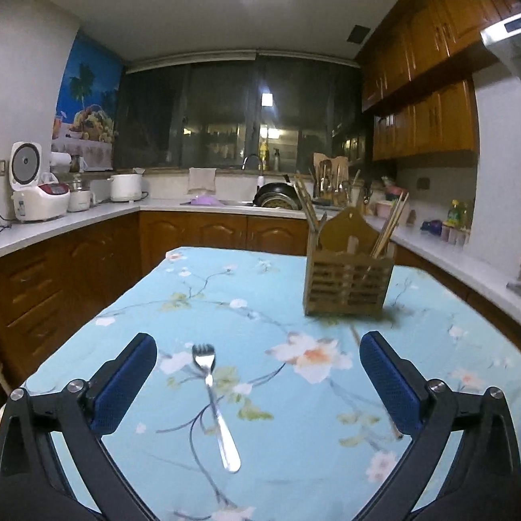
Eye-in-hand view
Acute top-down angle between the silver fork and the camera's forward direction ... 22°
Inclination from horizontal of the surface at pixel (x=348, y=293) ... 89°
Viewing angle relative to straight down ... 72°
